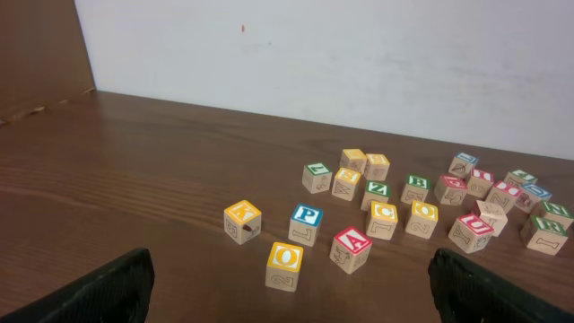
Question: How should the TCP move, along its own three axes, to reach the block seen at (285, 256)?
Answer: Left: 3 millimeters / down: 126 millimeters / forward: 134 millimeters.

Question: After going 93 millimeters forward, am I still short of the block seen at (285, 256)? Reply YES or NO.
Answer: YES.

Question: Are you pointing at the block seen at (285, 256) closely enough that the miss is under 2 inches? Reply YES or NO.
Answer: NO.

